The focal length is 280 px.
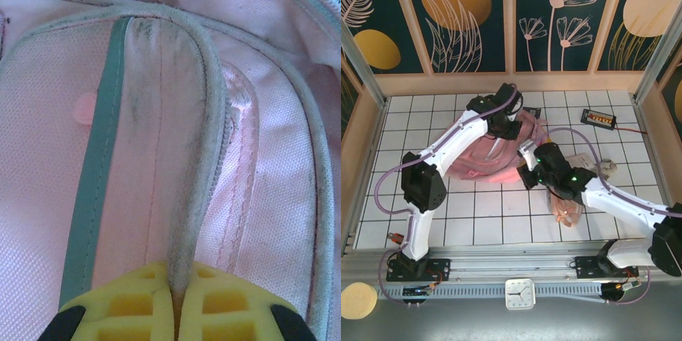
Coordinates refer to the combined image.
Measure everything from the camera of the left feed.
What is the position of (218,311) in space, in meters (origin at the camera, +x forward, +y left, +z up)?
(0.072, -0.012, -0.036)

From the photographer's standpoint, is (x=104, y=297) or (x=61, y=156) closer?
(x=104, y=297)

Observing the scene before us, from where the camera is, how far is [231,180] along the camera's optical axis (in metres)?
0.12

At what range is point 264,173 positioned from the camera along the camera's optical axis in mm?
126

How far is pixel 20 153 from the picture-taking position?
0.12m

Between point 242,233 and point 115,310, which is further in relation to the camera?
point 242,233

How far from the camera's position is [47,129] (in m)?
0.13

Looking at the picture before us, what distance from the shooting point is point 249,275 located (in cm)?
11.8

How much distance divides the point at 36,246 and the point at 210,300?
8.6 centimetres

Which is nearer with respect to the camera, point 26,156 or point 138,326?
point 138,326

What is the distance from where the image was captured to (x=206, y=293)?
0.231ft

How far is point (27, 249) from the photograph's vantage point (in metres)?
0.12

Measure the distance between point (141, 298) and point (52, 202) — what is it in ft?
0.24

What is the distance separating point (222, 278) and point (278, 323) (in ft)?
0.07

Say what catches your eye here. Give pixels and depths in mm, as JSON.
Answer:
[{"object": "backpack", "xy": [25, 184], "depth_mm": 124}]

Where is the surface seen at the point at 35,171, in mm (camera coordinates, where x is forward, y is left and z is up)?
(125, 61, 0)

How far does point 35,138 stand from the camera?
12.6cm

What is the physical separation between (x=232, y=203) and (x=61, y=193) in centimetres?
7.6
